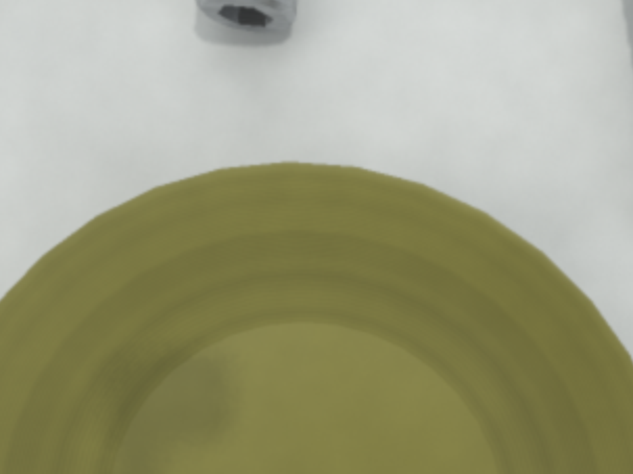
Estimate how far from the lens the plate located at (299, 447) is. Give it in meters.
0.216 meters.
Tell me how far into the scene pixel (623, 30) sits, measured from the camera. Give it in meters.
0.212 meters.
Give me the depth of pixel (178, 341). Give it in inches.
8.7 inches.
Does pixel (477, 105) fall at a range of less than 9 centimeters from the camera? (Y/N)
N.
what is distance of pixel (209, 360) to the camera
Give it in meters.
0.221 meters.
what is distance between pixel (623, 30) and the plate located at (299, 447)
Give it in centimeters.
17.6 centimeters.
